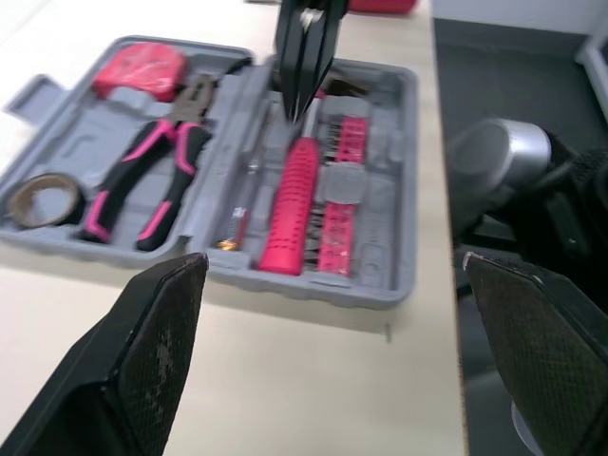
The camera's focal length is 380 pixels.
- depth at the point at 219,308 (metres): 0.201
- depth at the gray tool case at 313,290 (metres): 0.185
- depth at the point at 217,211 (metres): 0.210
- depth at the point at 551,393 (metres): 0.067
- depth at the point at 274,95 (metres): 0.280
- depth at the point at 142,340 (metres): 0.062
